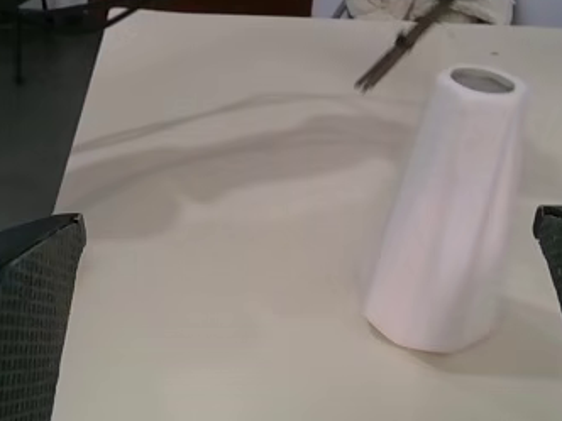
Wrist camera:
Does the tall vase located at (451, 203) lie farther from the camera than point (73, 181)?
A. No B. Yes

A

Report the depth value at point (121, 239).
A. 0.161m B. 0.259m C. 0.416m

C

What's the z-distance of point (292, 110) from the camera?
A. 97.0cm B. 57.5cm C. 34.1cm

B

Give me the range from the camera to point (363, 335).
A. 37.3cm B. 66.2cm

A

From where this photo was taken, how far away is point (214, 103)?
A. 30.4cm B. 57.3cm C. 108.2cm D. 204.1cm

B

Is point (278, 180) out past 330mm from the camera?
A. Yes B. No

A

